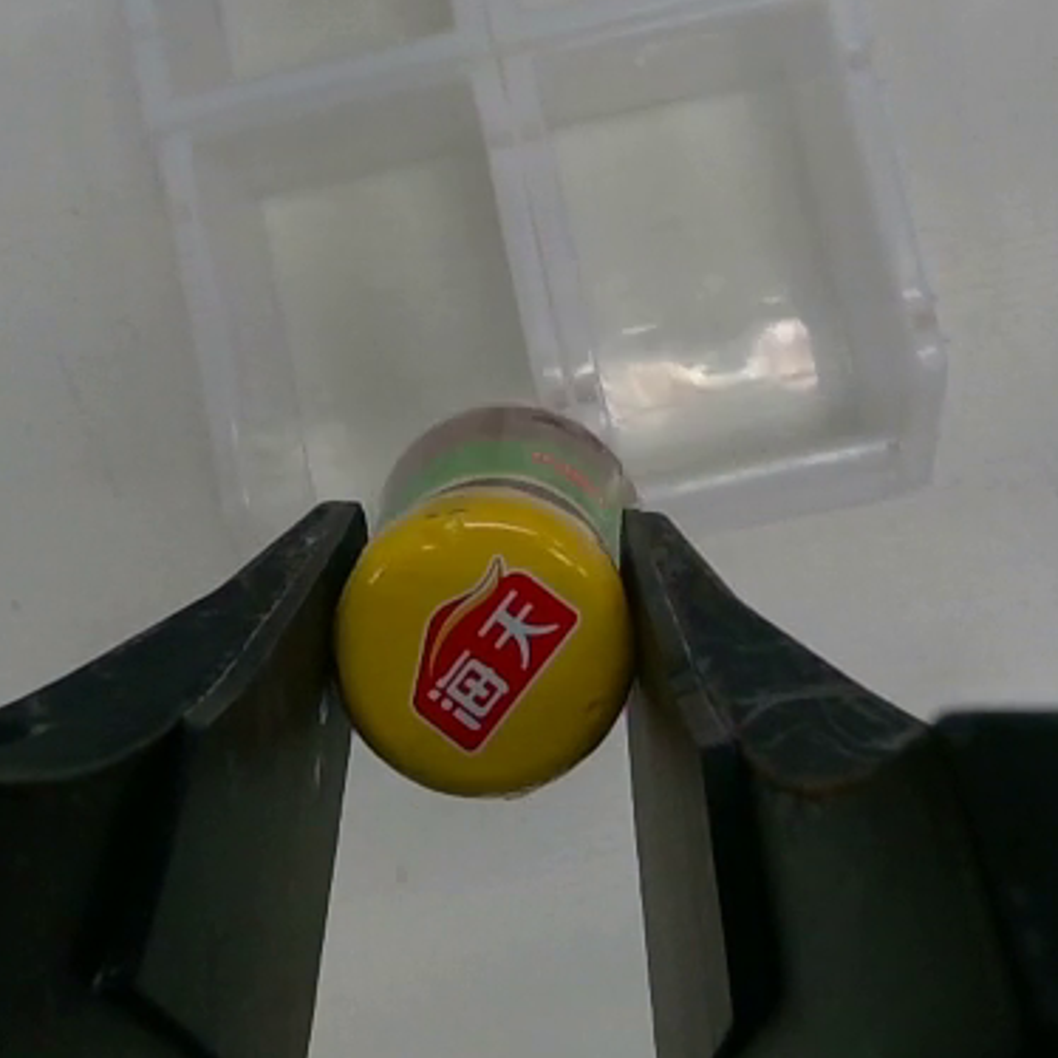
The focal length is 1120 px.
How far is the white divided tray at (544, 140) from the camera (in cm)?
37.9
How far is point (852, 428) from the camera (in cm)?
43.2
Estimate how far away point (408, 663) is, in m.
0.12
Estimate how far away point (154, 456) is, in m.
0.45
